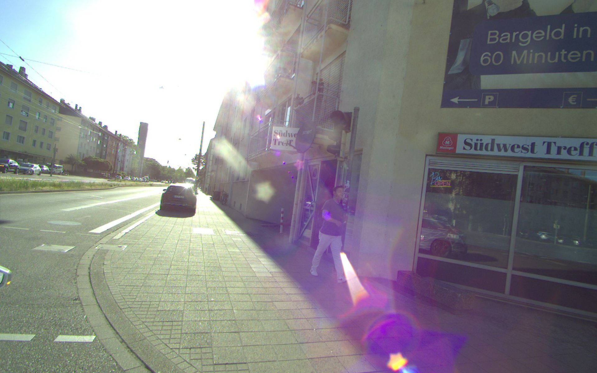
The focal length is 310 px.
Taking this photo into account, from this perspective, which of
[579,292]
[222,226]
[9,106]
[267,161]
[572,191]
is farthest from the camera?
[9,106]

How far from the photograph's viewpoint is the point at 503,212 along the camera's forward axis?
587 cm

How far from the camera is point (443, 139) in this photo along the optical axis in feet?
20.2

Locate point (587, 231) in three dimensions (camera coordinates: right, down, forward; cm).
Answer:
(503, 61, 537)

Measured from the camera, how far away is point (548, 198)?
9.68 meters

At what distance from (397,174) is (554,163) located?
107 inches

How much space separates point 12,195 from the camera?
12827 millimetres

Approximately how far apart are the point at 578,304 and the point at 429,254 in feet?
8.07

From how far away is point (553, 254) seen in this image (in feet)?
18.2

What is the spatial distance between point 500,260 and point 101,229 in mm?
9483

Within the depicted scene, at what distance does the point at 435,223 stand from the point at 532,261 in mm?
1748

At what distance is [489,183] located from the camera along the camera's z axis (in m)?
10.3

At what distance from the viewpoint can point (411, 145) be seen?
6.52 meters

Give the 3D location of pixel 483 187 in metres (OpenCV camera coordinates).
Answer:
(6.22, -0.23, 10.38)

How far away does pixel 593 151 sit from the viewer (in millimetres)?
5195

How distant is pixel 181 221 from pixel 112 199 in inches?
369

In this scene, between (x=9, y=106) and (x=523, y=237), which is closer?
(x=523, y=237)

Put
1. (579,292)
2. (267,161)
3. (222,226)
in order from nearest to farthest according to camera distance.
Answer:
(579,292), (222,226), (267,161)

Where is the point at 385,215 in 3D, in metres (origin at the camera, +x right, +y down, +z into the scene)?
(1.85, 0.43, 6.60)

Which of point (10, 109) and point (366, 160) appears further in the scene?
point (10, 109)

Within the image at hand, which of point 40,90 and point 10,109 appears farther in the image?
point 40,90

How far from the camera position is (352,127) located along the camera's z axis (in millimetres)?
6264

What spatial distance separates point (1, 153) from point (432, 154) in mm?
71564
